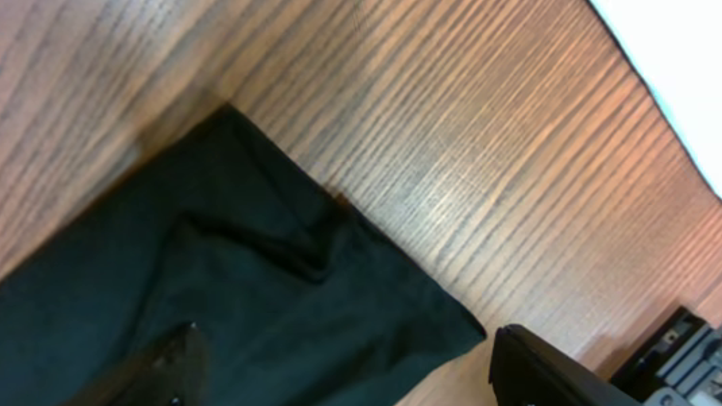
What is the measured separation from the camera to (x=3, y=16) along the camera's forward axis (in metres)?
0.142

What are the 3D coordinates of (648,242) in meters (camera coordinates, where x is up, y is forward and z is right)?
(-0.025, 0.287, 0.186)

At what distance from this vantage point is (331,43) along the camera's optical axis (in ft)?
0.586

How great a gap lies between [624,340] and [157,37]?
350 mm

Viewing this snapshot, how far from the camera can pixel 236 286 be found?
20.3 centimetres

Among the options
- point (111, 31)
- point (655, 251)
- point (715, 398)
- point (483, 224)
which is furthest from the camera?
point (715, 398)

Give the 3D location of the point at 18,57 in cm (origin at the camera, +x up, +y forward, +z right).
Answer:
(5.1, 14.8, -12.1)

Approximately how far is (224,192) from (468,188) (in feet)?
0.399

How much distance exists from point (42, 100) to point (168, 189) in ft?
0.179

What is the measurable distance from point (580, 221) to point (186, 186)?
21.9 centimetres

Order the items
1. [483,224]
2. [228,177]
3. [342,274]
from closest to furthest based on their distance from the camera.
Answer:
1. [228,177]
2. [342,274]
3. [483,224]

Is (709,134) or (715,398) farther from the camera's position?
(715,398)

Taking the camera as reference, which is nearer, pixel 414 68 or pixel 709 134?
pixel 414 68

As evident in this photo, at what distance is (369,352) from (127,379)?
7.43 inches

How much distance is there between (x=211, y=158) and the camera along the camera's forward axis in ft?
0.587

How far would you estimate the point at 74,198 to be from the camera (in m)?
0.172

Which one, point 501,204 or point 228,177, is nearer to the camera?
point 228,177

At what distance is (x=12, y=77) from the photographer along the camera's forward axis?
5.89 inches

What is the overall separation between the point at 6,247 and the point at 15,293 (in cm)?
2.1

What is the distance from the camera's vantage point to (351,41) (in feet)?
0.593

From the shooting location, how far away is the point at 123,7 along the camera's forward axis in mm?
152

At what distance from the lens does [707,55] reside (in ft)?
0.761

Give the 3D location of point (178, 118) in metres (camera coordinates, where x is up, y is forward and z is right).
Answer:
(0.034, 0.172, -0.073)
